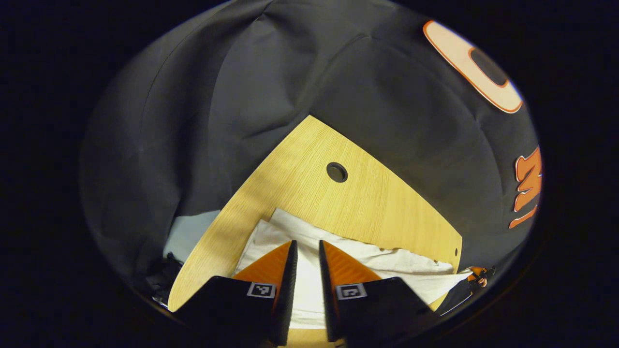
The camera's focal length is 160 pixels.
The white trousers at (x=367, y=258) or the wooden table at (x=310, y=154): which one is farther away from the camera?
The wooden table.
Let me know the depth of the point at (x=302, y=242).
About 230 mm.
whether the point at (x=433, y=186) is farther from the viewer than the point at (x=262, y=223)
Yep.
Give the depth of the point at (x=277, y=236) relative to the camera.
About 212 mm.
